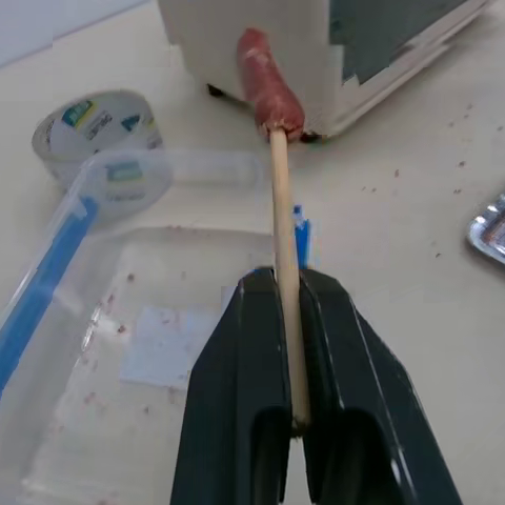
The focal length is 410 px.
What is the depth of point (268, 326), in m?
0.070
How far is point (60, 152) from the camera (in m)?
0.328
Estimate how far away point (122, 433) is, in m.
0.229
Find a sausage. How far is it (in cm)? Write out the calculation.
Location: (267, 94)
Edges: (245, 97), (283, 77)
Apparent size = √((283 − 245)² + (97 − 77)²) = 43 px
Real size ≈ 1.4 cm
Depth = focal length × real size / apparent size = 410 × 1.4 / 43 = 13.3 cm
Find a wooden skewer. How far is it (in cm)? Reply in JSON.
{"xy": [285, 242], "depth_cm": 9.3}
